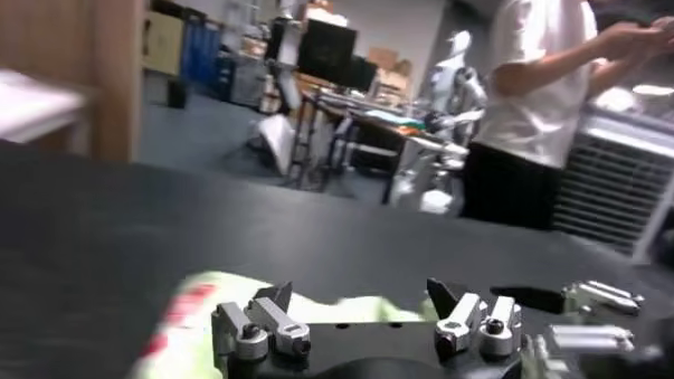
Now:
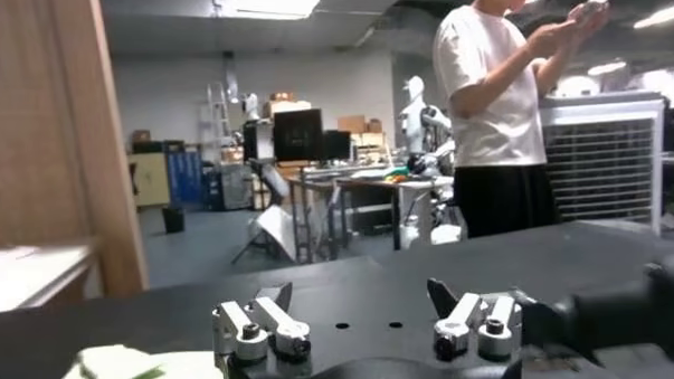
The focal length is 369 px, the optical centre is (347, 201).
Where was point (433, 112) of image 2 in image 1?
[469, 75]
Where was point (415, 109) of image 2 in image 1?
[452, 65]
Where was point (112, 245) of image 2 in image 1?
[109, 102]
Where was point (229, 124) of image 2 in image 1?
[259, 14]
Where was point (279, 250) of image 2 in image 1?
[273, 161]
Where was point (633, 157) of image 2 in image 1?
[644, 190]
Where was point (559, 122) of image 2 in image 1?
[592, 132]
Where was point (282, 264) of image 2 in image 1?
[271, 174]
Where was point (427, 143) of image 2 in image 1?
[451, 105]
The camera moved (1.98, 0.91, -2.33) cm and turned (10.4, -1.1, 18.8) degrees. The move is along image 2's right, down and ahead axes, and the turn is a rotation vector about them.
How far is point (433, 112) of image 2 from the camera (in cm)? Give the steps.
In image 1: (469, 75)
Lens distortion: small
Corrected for the turn = (469, 75) rotated by (-10.4, 1.1, -18.8) degrees = (436, 113)
Parallax in x = 436 - 433 = 3 px, too small to triangulate
Estimated depth ≈ 284.9 cm
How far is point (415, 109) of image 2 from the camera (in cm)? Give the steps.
In image 1: (452, 65)
Lens distortion: small
Corrected for the turn = (452, 65) rotated by (-10.4, 1.1, -18.8) degrees = (417, 110)
Parallax in x = 417 - 415 = 2 px, too small to triangulate
Estimated depth ≈ 298.5 cm
